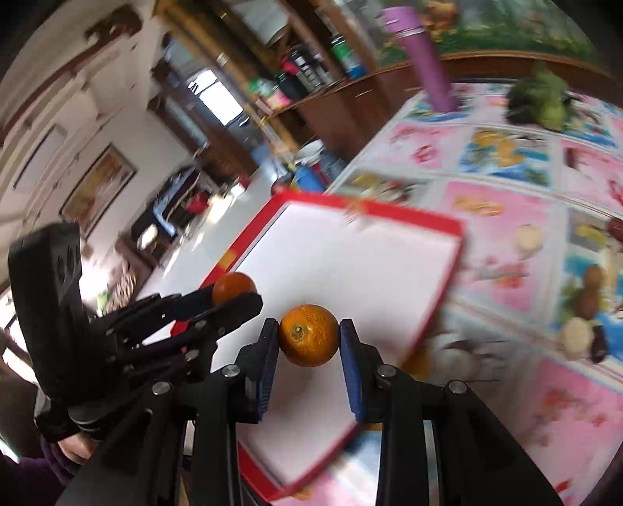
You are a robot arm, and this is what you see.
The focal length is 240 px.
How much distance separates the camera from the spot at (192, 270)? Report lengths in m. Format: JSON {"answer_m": 2.51}
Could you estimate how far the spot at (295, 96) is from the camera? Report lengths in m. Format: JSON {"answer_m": 1.35}
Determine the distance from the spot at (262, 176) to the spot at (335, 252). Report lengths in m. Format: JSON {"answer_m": 3.19}
